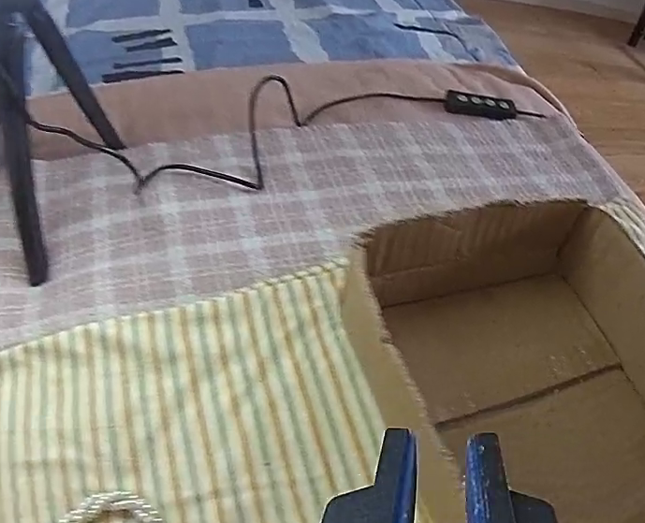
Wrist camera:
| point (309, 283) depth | 34 cm |
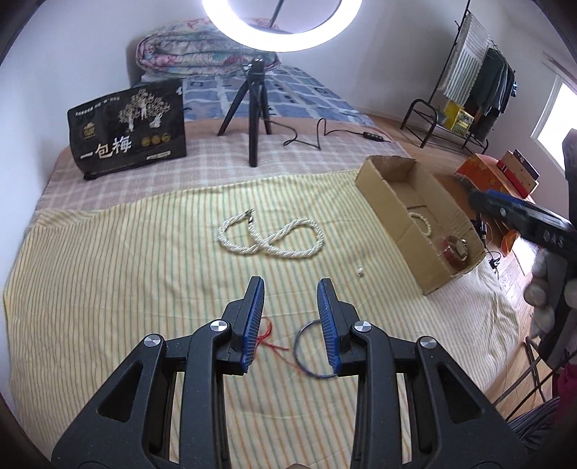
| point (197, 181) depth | 34 cm |
